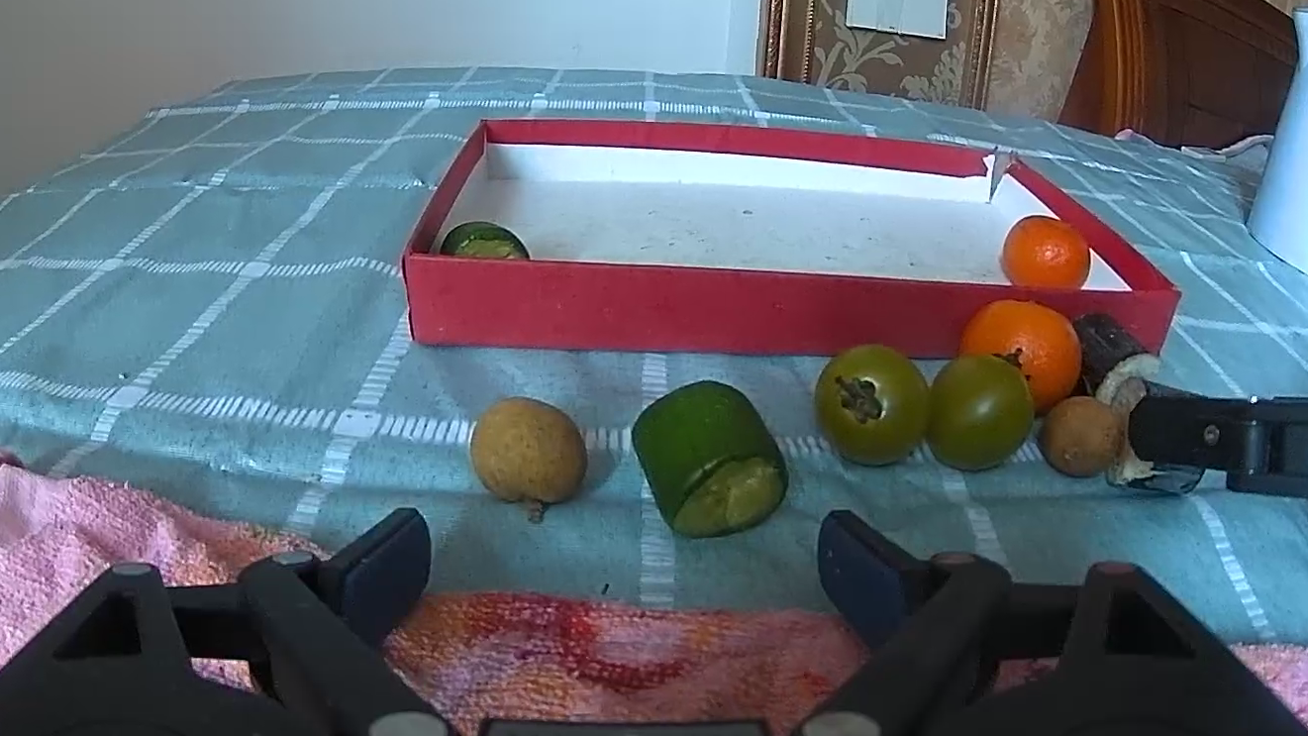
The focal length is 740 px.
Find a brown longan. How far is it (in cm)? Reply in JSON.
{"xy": [528, 447], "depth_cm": 17.6}
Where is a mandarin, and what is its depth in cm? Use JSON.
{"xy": [1046, 252], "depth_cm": 29.4}
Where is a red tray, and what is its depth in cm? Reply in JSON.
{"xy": [745, 318], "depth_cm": 24.4}
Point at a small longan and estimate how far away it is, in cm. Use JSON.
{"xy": [1079, 436], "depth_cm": 19.3}
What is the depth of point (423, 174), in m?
0.406
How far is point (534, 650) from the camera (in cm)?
13.1
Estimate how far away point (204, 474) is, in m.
0.183
